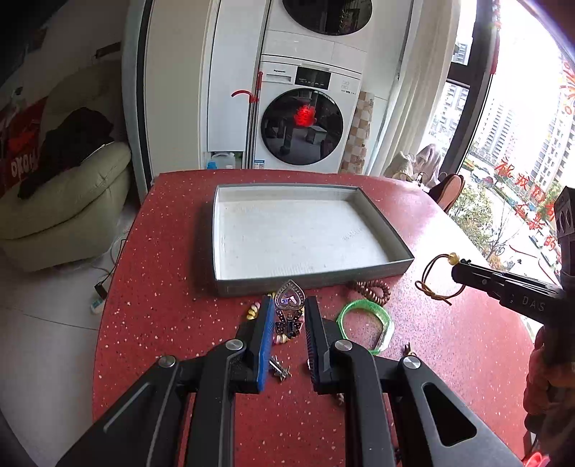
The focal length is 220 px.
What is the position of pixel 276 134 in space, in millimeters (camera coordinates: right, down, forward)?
(-78, -651, 1179)

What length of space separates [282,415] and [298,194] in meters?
0.37

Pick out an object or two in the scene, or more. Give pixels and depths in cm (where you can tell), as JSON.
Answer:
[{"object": "green bangle", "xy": [367, 325]}, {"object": "heart-topped hair clip", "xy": [289, 305], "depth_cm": 12.3}, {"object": "coiled brown bead bracelet", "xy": [374, 291]}, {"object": "small metal pin", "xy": [280, 368], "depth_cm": 20.1}, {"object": "red table", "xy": [162, 287], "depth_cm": 25.3}, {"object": "brown cord bracelet", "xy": [431, 280]}]

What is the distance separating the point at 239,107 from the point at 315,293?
3.861 feet

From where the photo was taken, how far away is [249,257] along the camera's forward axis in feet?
1.01

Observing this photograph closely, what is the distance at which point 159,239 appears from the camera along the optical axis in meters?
0.31

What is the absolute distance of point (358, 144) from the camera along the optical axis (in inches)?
53.31

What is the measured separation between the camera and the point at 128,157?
78.8 cm

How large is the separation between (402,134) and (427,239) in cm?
99.5

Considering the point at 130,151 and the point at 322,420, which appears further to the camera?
the point at 130,151

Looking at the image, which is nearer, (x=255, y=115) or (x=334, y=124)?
(x=255, y=115)

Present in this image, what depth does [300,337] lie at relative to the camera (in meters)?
0.24

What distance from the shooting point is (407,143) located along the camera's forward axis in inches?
42.01

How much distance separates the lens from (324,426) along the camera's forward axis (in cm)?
16.4

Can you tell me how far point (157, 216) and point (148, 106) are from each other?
73.9cm

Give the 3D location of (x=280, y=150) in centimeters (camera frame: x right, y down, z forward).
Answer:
(-5.7, -57.9, 126.0)

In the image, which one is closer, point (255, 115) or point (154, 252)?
point (154, 252)

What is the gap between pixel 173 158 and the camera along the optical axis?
2.912 ft
